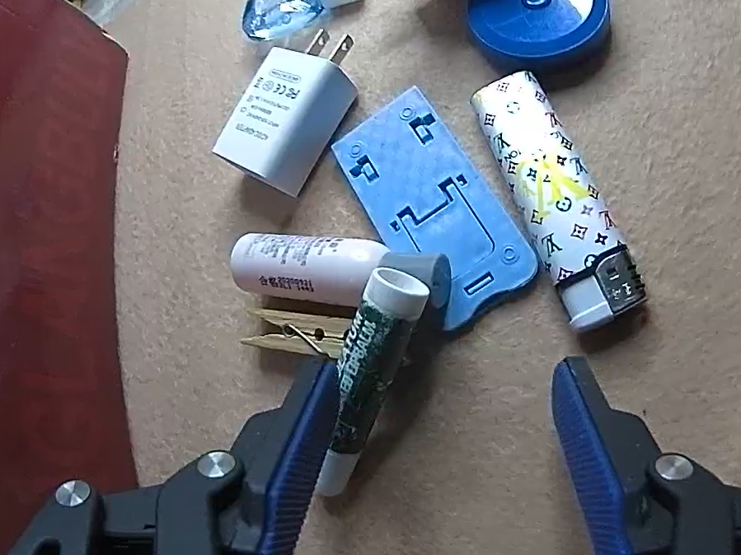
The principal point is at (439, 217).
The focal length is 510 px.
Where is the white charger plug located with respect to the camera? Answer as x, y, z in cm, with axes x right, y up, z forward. [-5.2, 3.8, 16.3]
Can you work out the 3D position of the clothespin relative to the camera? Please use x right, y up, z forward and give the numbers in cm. [-4.7, -3.0, 15.3]
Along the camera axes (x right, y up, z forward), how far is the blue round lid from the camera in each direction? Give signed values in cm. [3.2, 7.7, 15.9]
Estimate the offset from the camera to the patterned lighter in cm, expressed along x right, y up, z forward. [3.3, 1.0, 14.0]
